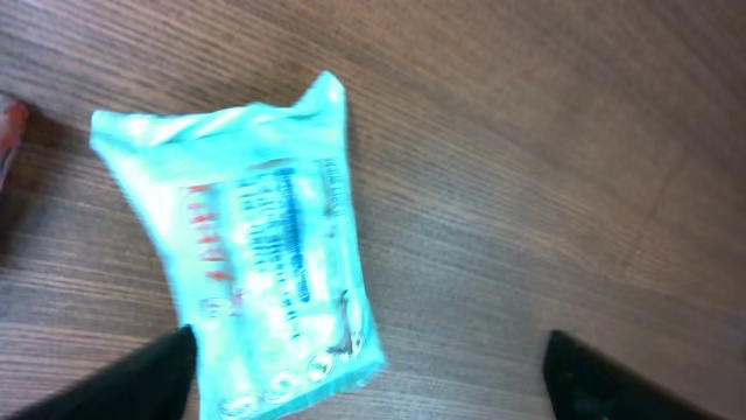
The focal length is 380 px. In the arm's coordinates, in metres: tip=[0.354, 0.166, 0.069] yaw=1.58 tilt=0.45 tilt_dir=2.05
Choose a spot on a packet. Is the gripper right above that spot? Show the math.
Packet: pixel (231, 175)
Where the gripper would land: (320, 281)
Gap right in the picture ≈ -0.027 m
Gap up in the picture ≈ 0.038 m
Picture right, in the arm's axes = (cos(yaw), sin(yaw)) = (cos(1.58), sin(1.58)) = (-0.009, 1.000)
Picture up, in the arm's axes = (-sin(yaw), cos(yaw)) = (-1.000, -0.009)
Move = gap right × picture right + gap up × picture up = -0.027 × (-0.009, 1.000) + 0.038 × (-1.000, -0.009) = (-0.038, -0.027) m
Target = tip + move = (0.354, 0.166) + (-0.038, -0.027) = (0.316, 0.139) m
Length of the move = √((-0.038)² + (-0.027)²) = 0.047 m
Lined up (within 0.02 m)? 0.047 ≥ 0.02, so no
